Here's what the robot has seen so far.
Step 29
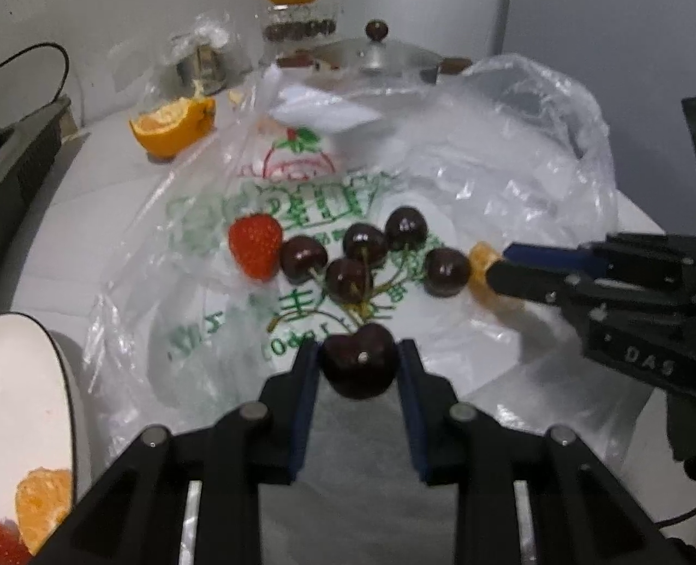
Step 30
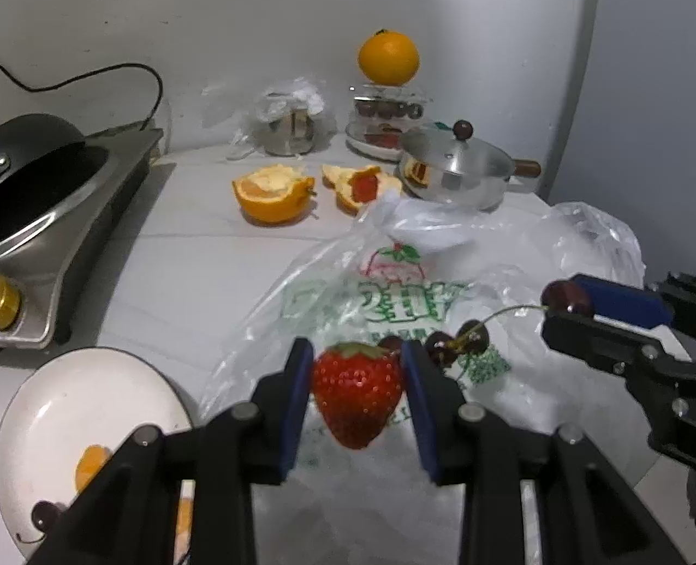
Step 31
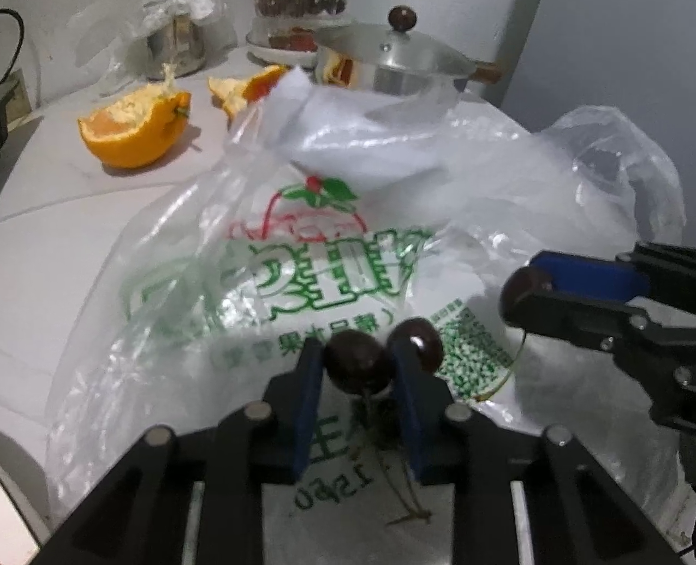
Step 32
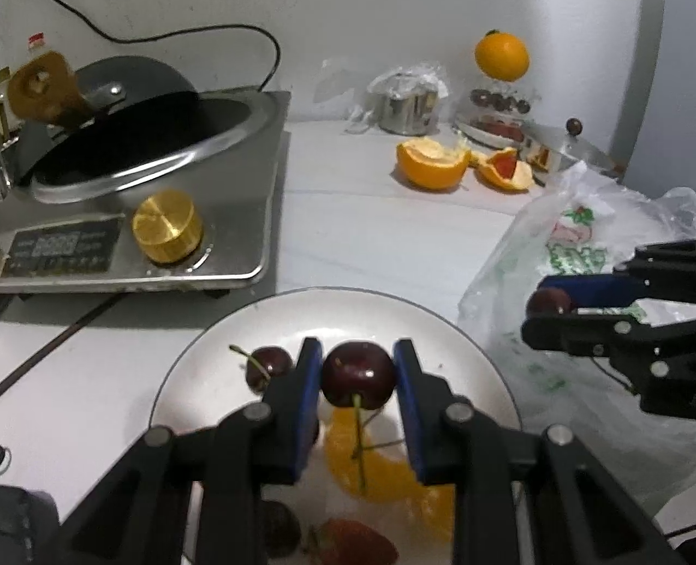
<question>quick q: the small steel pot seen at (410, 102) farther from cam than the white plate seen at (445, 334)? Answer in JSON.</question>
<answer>{"value": true}</answer>
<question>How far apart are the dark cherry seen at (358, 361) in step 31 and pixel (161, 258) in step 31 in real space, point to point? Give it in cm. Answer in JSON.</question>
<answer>{"value_cm": 8.0}</answer>
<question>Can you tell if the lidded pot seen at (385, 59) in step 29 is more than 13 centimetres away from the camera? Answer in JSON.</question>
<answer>{"value": true}</answer>
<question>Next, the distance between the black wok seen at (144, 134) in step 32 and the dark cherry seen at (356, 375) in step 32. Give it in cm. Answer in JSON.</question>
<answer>{"value_cm": 30.1}</answer>
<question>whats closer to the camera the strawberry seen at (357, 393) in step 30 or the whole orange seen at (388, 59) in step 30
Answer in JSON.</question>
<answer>{"value": "strawberry"}</answer>
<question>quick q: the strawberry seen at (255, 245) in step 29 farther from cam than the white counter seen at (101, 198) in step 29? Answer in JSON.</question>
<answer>{"value": false}</answer>
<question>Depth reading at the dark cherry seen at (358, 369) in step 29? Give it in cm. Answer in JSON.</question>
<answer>{"value_cm": 10.9}</answer>
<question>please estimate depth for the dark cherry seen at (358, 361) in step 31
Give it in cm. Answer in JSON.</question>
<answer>{"value_cm": 11.7}</answer>
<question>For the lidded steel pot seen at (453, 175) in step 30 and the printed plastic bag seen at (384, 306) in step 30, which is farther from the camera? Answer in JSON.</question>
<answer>{"value": "lidded steel pot"}</answer>
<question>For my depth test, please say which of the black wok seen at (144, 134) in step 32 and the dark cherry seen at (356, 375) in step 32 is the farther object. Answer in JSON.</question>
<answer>{"value": "black wok"}</answer>
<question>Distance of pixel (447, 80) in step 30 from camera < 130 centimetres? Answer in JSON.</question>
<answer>{"value": true}</answer>
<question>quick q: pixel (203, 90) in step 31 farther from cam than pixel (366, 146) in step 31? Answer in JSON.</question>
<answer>{"value": true}</answer>
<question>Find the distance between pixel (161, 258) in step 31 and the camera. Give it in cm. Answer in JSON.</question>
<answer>{"value_cm": 10.7}</answer>
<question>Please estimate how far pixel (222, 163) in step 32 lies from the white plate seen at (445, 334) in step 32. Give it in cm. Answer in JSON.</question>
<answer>{"value_cm": 20.3}</answer>
